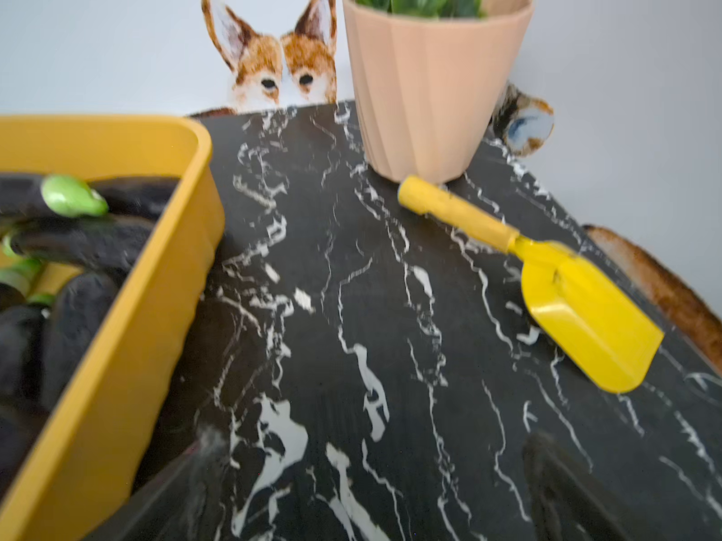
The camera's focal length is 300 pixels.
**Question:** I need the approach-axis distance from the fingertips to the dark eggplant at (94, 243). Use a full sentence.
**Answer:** Along the gripper's pointing direction, the dark eggplant at (94, 243) lies ahead of the fingertips by 11.2 cm.

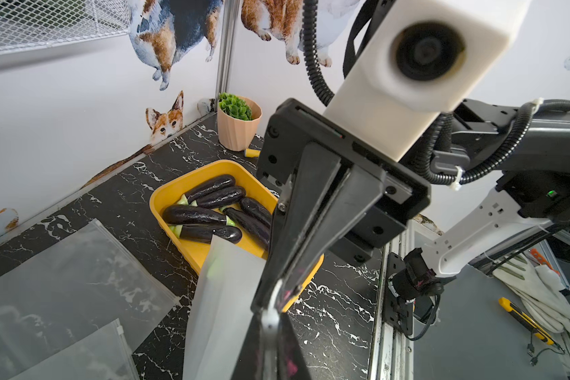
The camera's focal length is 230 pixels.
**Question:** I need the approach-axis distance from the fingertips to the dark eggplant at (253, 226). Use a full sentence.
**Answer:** Along the gripper's pointing direction, the dark eggplant at (253, 226) lies ahead of the fingertips by 38.4 cm.

